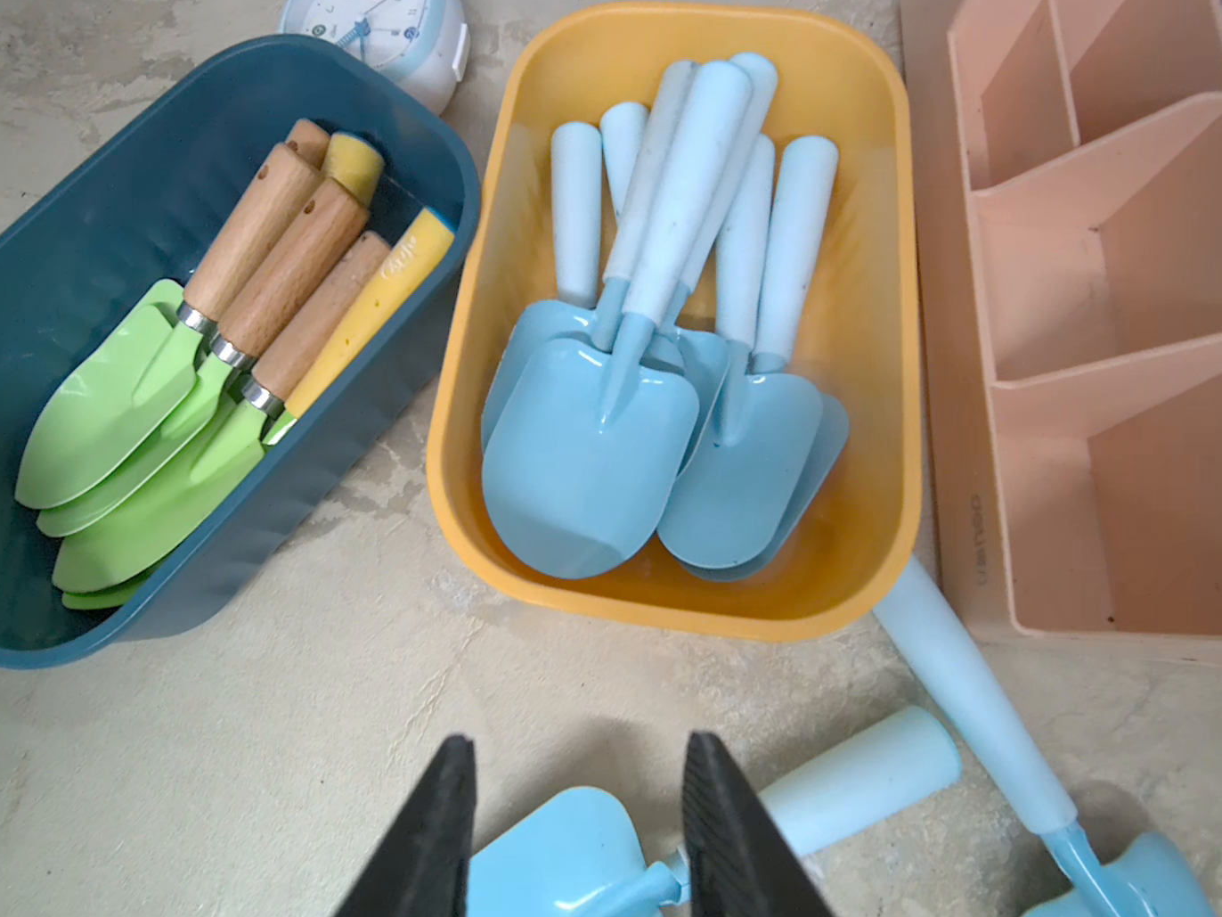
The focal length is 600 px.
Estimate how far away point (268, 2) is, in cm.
38.2
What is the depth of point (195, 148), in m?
0.296
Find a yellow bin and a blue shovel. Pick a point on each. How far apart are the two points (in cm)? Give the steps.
Yellow bin: pixel (597, 59), depth ≈ 28.2 cm
Blue shovel: pixel (566, 890), depth ≈ 20.8 cm
Gap in the image plane ≈ 31.3 cm
Depth gap = 28.2 - 20.8 = 7.4 cm
Distance = sqrt(gap in the image plane^2 + depth gap^2) = sqrt(31.3^2 + 7.4^2) = 32.2 cm
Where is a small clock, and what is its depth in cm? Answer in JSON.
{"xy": [377, 4], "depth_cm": 33.2}
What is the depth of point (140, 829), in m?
0.242
